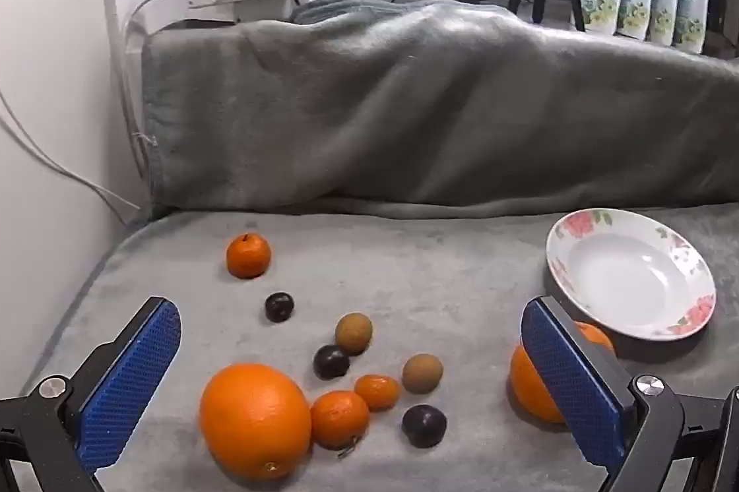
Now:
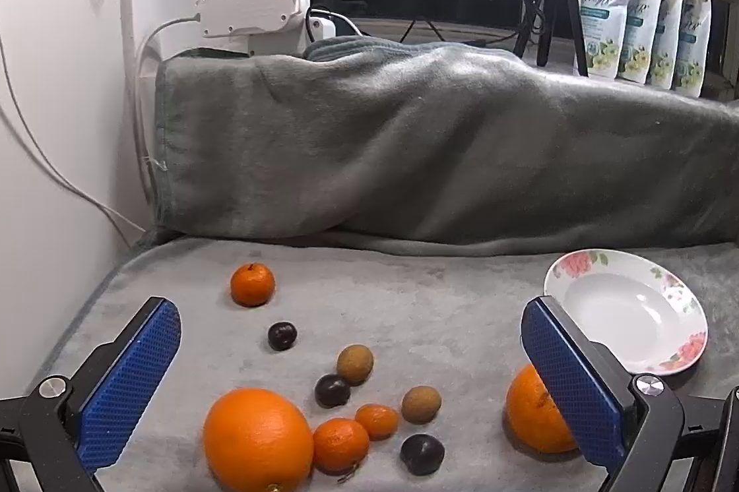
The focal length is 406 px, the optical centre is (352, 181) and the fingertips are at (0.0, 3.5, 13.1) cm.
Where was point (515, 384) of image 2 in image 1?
[518, 352]
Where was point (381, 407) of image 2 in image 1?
[381, 378]
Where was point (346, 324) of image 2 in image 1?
[343, 293]
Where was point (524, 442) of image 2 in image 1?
[529, 411]
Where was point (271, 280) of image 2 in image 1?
[267, 250]
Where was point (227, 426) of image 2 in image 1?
[223, 403]
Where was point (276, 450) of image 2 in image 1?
[273, 427]
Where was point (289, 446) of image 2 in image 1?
[286, 423]
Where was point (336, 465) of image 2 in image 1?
[335, 440]
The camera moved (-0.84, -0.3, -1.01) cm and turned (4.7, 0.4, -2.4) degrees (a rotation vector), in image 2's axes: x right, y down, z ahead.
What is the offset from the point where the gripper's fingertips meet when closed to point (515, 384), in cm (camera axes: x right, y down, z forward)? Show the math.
Same point in image 1: (518, 352)
Lens distortion: too large to triangulate
Estimated depth ≈ 23.3 cm
Right of the camera ≈ 11.0 cm
Down from the camera ≈ 13.7 cm
Offset = (right, down, depth) - fingertips = (11.0, 13.7, 23.3) - (0.0, 3.5, 13.1) = (11.0, 10.2, 10.2) cm
Between the fingers? no
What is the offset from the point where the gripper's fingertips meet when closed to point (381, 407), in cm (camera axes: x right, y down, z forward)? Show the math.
Same point in image 1: (381, 378)
Lens distortion: too large to triangulate
Estimated depth ≈ 23.9 cm
Right of the camera ≈ 1.9 cm
Down from the camera ≈ 15.0 cm
Offset = (right, down, depth) - fingertips = (1.9, 15.0, 23.9) - (0.0, 3.5, 13.1) = (1.9, 11.5, 10.8) cm
Between the fingers? no
